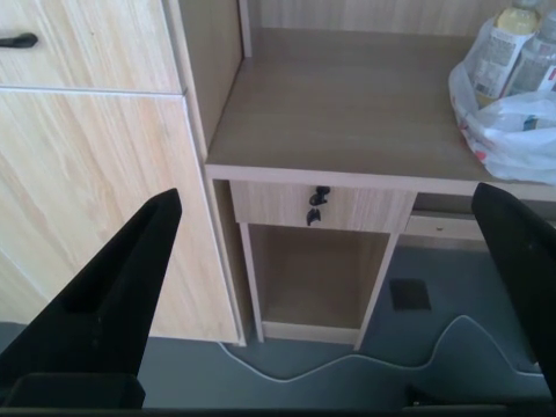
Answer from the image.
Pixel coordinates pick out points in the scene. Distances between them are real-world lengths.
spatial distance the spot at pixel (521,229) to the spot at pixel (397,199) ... 513 millimeters
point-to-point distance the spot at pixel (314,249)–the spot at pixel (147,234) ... 1029 millimeters
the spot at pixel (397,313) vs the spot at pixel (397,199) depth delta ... 508 millimeters
